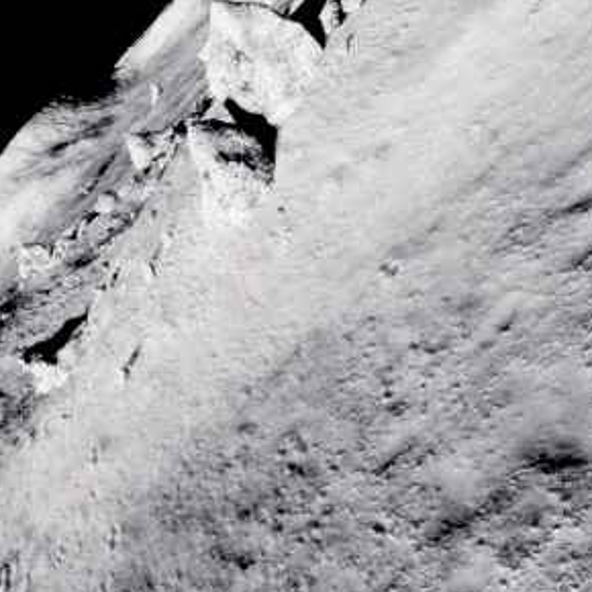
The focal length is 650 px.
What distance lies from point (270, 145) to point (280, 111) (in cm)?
104

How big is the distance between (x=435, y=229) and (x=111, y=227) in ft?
153

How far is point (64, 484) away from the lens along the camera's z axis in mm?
22442

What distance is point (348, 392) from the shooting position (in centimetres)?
1222

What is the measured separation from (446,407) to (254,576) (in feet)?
15.6

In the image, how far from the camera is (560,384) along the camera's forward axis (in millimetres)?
7422

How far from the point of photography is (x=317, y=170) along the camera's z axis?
1870 cm

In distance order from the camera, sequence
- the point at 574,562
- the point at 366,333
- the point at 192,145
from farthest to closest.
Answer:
the point at 192,145, the point at 366,333, the point at 574,562

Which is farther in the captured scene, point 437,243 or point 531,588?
point 437,243

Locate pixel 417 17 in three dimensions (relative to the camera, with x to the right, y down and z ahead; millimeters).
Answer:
(3221, -6909, 17716)

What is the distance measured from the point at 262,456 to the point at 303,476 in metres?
2.02

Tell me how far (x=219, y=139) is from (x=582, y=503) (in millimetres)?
16731

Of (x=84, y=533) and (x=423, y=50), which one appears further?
(x=84, y=533)

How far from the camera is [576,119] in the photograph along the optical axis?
10.6 meters

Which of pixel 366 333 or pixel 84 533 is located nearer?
pixel 366 333

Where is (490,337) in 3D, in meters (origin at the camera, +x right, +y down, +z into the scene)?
(2.88, 0.62, 9.32)

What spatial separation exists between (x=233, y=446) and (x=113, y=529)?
5254 millimetres

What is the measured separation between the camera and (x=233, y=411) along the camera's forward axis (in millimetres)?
16220

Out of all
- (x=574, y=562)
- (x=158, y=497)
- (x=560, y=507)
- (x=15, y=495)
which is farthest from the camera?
(x=15, y=495)

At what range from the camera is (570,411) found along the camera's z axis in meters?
7.00

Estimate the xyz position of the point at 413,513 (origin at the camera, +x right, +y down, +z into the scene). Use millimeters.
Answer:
(1607, 2981, 8473)

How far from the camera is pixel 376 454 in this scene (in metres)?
10.2

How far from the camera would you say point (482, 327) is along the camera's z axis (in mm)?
9642
